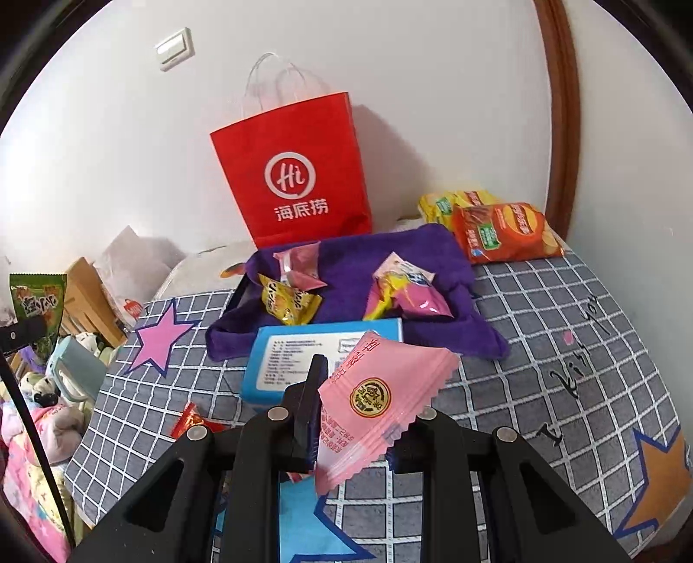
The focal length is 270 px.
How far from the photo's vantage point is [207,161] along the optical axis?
0.469 m

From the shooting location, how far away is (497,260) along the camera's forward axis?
1.199ft

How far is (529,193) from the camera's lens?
1.678 ft

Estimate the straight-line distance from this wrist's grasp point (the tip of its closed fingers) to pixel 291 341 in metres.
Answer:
0.147

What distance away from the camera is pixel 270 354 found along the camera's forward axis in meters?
0.255

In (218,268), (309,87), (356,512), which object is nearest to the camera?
(356,512)

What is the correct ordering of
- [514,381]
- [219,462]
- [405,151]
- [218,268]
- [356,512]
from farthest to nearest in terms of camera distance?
[218,268]
[405,151]
[514,381]
[356,512]
[219,462]

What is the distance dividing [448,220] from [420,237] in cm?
6.9

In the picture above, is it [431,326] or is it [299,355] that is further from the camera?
[431,326]

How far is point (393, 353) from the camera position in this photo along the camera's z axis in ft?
0.287

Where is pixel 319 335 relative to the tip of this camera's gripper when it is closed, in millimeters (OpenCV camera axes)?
(-33, 4, 132)

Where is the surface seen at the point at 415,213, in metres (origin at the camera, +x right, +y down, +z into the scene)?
(0.140, -0.180, 0.562)

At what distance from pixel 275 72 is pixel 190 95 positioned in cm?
19.2

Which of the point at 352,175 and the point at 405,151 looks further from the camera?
the point at 405,151

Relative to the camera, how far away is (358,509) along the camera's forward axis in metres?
0.175

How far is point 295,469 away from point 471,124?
59.6 centimetres

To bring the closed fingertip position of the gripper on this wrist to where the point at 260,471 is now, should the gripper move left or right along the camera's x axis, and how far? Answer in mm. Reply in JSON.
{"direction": "left", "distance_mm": 24}

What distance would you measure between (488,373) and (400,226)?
13.75 inches

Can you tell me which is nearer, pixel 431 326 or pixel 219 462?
pixel 219 462

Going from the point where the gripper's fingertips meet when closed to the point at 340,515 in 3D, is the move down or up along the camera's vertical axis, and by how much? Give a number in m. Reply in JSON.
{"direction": "down", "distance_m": 0.154}

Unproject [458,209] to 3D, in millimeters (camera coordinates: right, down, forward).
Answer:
(177, -142, 403)

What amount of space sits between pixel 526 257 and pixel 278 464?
0.442 meters

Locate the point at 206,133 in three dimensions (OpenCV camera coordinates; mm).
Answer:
(-306, -341, 426)

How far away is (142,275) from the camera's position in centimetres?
51.9

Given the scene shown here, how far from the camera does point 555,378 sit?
220 mm

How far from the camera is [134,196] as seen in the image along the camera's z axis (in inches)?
19.60

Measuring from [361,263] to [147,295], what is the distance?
1.802ft
